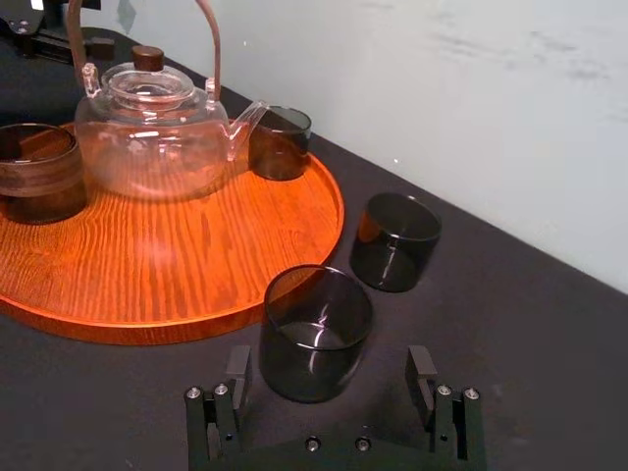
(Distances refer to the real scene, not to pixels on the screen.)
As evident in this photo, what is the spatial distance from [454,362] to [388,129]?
31.6 cm

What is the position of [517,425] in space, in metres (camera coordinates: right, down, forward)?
(0.129, 0.118, 0.244)

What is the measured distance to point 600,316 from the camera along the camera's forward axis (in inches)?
13.52

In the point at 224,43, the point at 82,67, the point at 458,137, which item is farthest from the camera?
the point at 224,43

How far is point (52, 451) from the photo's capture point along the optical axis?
0.194 m

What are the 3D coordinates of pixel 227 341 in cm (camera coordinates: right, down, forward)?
(-6.0, 6.8, 26.0)

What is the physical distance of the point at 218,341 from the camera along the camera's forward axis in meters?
0.259

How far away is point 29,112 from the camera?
0.476 metres

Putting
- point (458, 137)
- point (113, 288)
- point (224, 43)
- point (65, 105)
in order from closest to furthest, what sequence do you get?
point (113, 288)
point (458, 137)
point (65, 105)
point (224, 43)

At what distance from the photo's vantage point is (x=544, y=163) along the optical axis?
0.394 metres

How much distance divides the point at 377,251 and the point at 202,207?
0.173m

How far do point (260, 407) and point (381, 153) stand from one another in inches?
14.80

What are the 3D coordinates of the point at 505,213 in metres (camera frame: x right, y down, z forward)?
(0.216, -0.032, 0.438)

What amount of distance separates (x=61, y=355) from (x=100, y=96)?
0.222m

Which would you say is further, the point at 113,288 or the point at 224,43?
the point at 224,43

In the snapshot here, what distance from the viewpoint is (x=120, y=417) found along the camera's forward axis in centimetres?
21.1

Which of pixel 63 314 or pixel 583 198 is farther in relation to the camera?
pixel 583 198

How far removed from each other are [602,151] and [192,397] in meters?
0.406

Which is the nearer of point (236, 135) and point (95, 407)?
point (95, 407)

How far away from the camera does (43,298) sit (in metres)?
0.260

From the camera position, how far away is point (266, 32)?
55.7 centimetres

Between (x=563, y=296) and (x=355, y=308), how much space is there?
23.2cm

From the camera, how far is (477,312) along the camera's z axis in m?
0.321
